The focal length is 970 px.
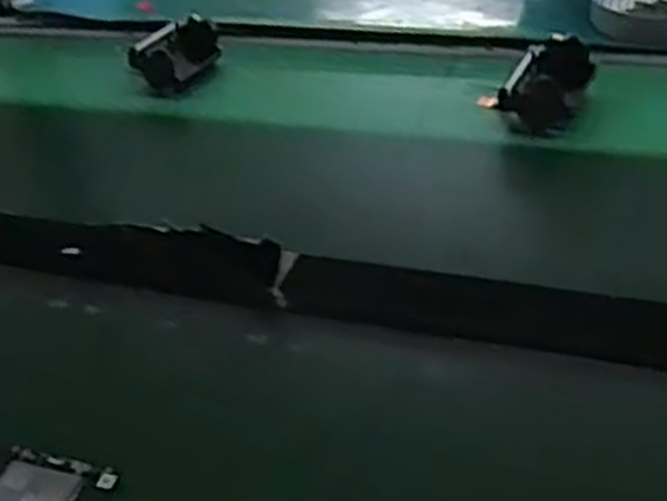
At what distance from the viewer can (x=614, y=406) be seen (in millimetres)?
507

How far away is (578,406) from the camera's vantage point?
505mm

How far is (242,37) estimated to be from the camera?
0.847m

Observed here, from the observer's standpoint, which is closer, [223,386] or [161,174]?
[223,386]

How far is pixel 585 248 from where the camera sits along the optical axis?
0.678 meters

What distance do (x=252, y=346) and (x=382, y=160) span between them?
23.1cm

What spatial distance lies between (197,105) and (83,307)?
267 mm

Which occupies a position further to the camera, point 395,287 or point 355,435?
point 395,287

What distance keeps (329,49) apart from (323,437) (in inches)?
17.68

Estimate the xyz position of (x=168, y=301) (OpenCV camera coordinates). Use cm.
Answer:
(-10.0, 3.1, 58.0)

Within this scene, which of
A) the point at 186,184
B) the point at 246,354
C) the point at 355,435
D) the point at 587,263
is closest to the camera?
the point at 355,435

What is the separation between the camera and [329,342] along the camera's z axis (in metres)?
0.533

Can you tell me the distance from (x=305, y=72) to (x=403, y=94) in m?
0.095

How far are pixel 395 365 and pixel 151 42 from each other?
414 mm

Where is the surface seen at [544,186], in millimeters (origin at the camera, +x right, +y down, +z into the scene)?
(147, -44, 687)

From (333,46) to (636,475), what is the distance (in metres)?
0.478

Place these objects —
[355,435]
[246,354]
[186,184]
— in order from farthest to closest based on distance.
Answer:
[186,184]
[246,354]
[355,435]

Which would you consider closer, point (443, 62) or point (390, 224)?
point (390, 224)

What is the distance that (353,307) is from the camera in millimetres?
553

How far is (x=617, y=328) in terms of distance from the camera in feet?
1.718

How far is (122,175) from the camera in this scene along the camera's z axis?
34.45 inches

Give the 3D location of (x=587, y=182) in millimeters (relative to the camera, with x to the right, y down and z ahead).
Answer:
(176, -47, 684)

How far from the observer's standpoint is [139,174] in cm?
84.5
